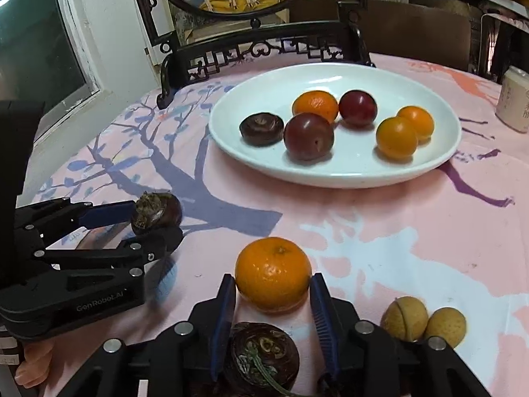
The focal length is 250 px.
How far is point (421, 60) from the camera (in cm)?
75.4
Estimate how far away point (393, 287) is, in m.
0.130
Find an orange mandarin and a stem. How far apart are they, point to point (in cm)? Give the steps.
Orange mandarin: at (272, 273), depth ≈ 11.5 cm
Stem: at (274, 383), depth ≈ 8.6 cm
Difference in the image plane ≈ 4.2 cm
Depth difference = 11.5 - 8.6 = 2.9 cm
Straight-line distance = √(difference in the image plane² + depth difference²) = √(4.2² + 2.9²) = 5.1 cm
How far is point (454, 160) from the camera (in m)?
0.188
